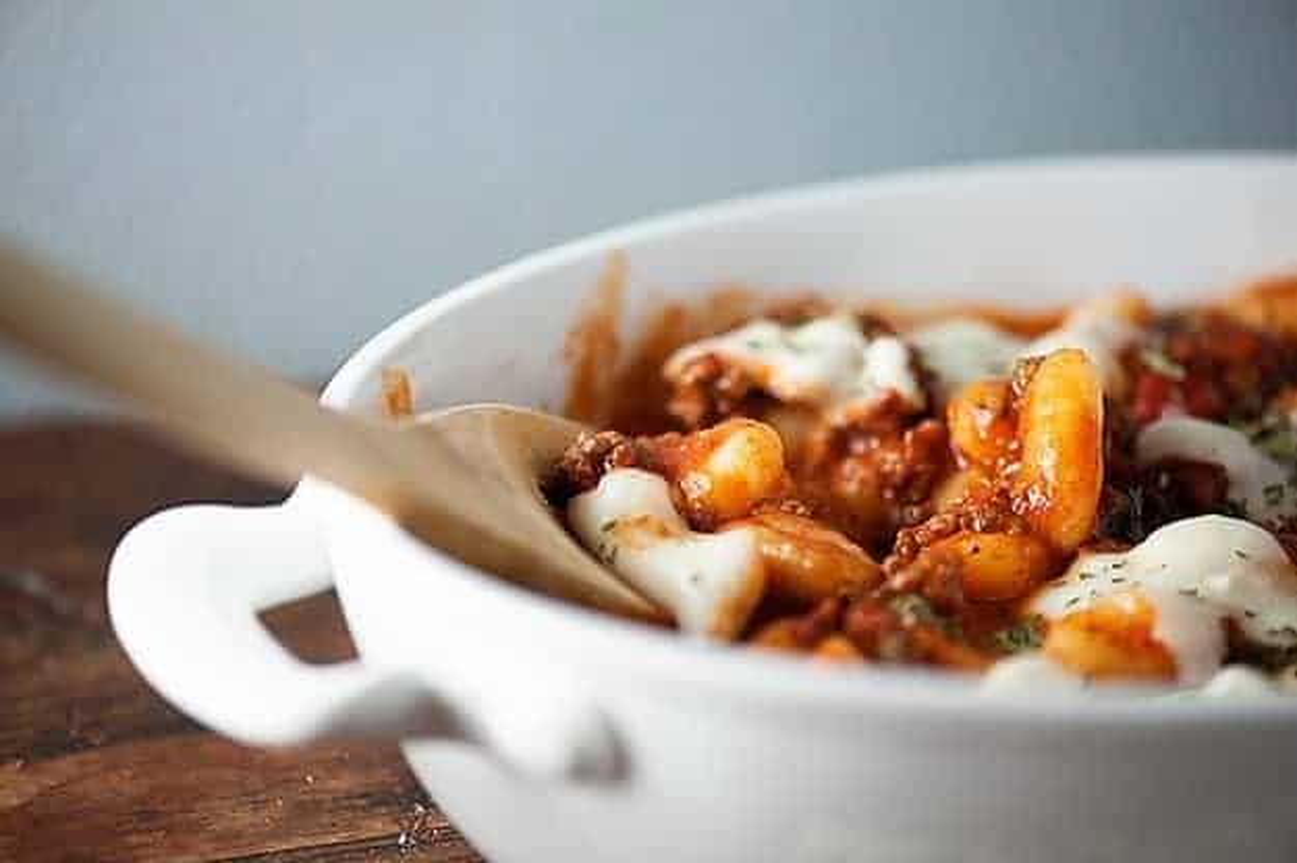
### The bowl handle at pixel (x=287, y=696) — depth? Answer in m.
0.459 metres.

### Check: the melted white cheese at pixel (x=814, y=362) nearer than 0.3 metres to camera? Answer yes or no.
No.

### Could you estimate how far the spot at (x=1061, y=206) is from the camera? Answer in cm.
69.7 centimetres.

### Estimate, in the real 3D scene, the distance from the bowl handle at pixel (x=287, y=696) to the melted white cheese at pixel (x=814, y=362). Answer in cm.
19.5 centimetres.

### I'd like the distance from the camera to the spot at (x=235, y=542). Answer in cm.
51.4 centimetres.

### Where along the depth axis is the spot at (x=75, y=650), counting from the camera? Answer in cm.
64.2 centimetres.

